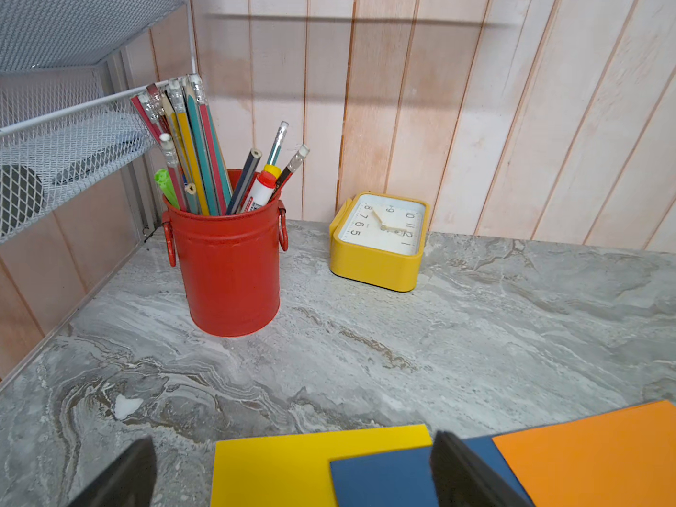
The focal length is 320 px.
Where's the yellow sheet at <272, 501> relative to you, gripper frame, all three ways? Use a full sentence. In the end effector's own frame, reaching the yellow sheet at <272, 501> takes a move of 0.5 inches left, 4.5 inches down and 1.9 inches forward.
How far does the hand need to go straight ahead to be even with the orange sheet at <626, 477>? Use a full sentence. Along where the gripper points, the separation between its tips and the orange sheet at <626, 477> is 2.5 inches.
If you want to line up with the orange sheet at <626, 477>, is it a left or a right move? Use a full sentence. To grasp the orange sheet at <626, 477>, the jaws have to slide right.
How far vertically does the orange sheet at <626, 477> sit from the gripper's forward line, in the gripper's own frame? Use a full sentence. To line the gripper up with the orange sheet at <626, 477> in its own frame, it must move 4.6 inches down.
